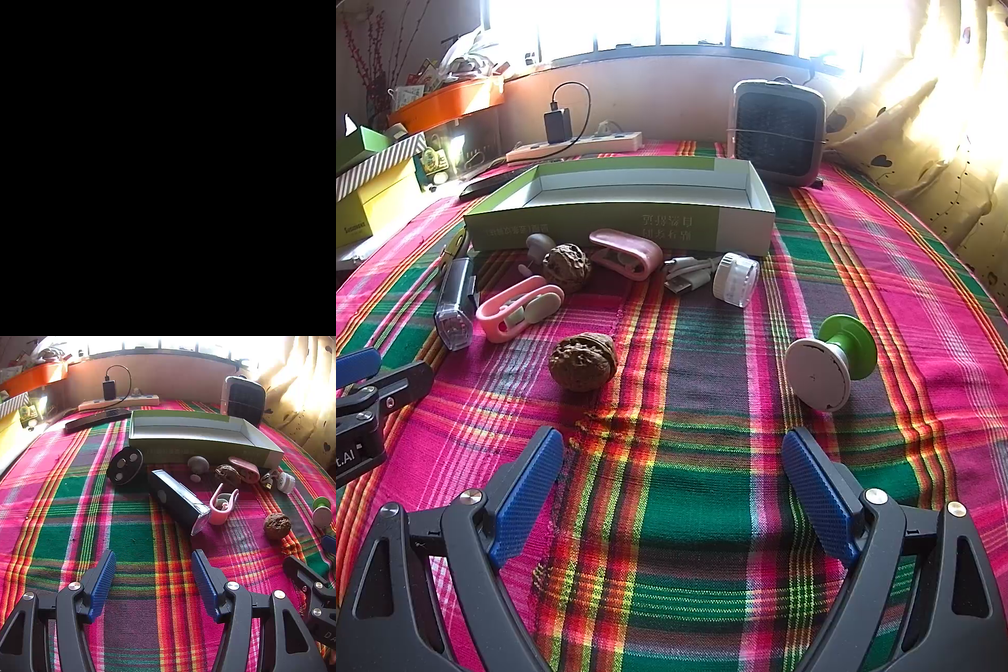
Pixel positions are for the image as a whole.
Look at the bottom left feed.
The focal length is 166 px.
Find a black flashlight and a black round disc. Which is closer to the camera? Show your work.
Black flashlight: at (177, 501), depth ≈ 13.4 cm
Black round disc: at (125, 466), depth ≈ 17.2 cm
Comparison: 13.4 < 17.2
Closer: black flashlight
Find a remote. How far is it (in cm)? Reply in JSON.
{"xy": [98, 420], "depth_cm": 31.4}
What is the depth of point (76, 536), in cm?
13.7
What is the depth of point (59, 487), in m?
0.181
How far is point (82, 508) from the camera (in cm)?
15.9
